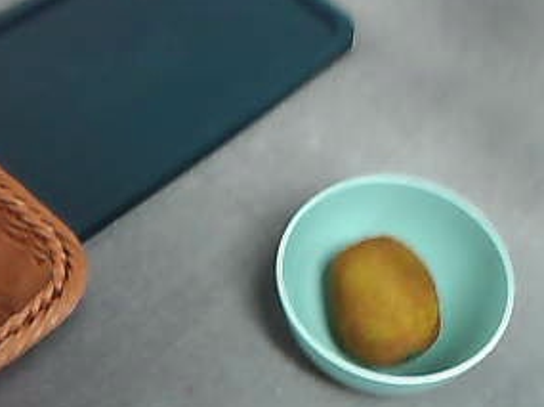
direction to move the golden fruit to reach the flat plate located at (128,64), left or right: left
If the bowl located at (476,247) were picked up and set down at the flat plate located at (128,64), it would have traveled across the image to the left.
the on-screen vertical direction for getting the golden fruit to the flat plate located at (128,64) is up
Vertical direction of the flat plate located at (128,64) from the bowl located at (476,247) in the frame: up
